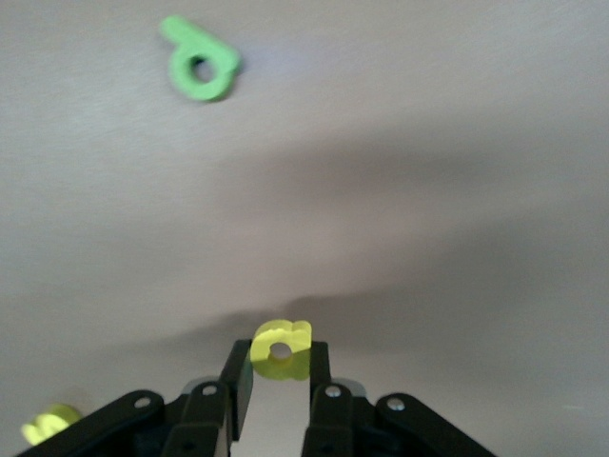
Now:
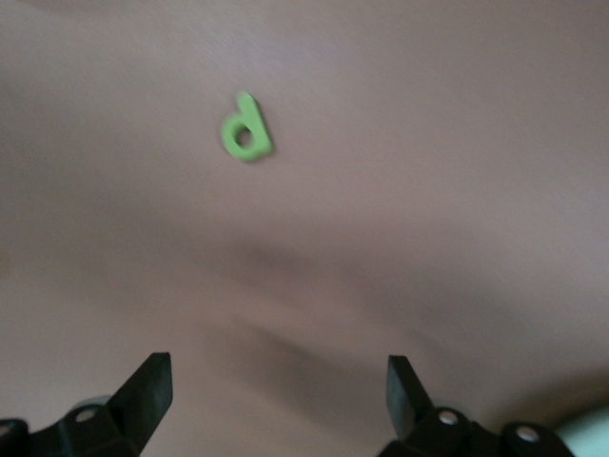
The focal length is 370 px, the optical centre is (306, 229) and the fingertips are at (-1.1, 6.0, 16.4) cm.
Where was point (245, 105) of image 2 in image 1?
[177, 31]
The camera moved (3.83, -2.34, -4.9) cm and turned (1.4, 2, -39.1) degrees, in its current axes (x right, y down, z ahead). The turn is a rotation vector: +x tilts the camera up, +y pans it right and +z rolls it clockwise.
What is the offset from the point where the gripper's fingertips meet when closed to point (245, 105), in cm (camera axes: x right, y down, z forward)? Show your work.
Same point in image 1: (177, 31)
Lens distortion: small
With the camera's turn undone = (177, 31) rotated by (-1.4, -2, 39.1) degrees = (316, 0)
Shift in y = 0 - 105 = -105 px
Pixels from centre = 0 - 229 = -229 px
Depth = (focal length × move down - pixels from centre × move ahead) / shift = (370 × (-2.34) - (-229) × (-4.9)) / (-105) = (-865.8 - 1122.1) / (-105) = -1987.9 / (-105) = 18.9 cm
Right of the camera = (x - centre x) × depth / focal length = (245 - 306) × 18.9 / 370 = -3.1 cm
Down from the camera = (y - centre y) × depth / focal length = (105 - 229) × 18.9 / 370 = -6.3 cm
Offset = (right, down, depth) - fingertips = (-3.1, -6.3, 18.9) - (-1.1, 6.0, 16.4) = (-2.0, -12.3, 2.5) cm
Between the fingers? no
